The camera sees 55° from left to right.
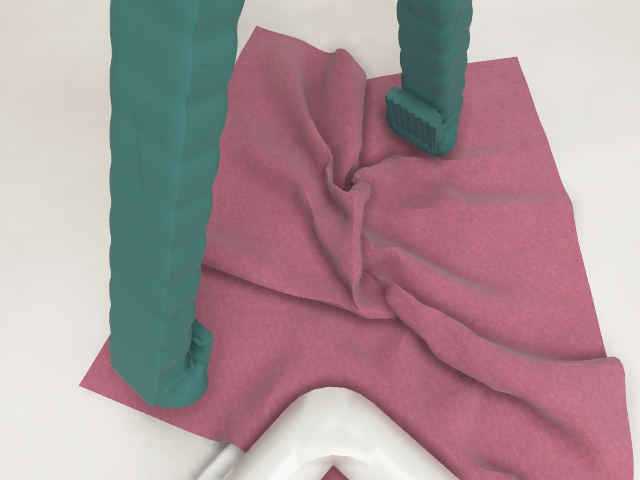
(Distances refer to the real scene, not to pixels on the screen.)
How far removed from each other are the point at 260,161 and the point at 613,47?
0.868 feet

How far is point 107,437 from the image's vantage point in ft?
1.07

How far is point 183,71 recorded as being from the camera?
0.16 m

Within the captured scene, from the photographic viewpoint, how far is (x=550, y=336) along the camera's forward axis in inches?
13.55

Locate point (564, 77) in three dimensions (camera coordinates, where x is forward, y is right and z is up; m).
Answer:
(0.425, 0.169, 0.112)

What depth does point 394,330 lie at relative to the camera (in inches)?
13.63

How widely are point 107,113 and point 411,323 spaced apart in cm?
25.2

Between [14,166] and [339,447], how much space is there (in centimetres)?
28.0

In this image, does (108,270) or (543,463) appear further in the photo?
(108,270)

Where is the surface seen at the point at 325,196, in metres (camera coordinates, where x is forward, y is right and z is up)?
(0.375, 0.003, 0.027)

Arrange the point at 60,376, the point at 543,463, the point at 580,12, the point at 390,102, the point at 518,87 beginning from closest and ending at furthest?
1. the point at 543,463
2. the point at 60,376
3. the point at 390,102
4. the point at 518,87
5. the point at 580,12

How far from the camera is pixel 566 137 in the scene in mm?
403

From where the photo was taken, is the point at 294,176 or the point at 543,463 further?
the point at 294,176

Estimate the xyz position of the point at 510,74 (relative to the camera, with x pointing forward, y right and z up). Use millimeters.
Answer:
(426, 132, 115)

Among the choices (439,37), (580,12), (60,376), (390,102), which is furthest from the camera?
(580,12)

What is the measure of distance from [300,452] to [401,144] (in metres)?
0.21

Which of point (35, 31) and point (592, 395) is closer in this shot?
point (592, 395)

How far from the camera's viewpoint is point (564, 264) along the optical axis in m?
0.36

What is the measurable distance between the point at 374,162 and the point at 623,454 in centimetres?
21.5

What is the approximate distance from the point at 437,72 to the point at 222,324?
0.600ft

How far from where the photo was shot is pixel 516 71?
0.43 metres

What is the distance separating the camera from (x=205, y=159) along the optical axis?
0.19m

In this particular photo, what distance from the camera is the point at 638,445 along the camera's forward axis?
318 millimetres
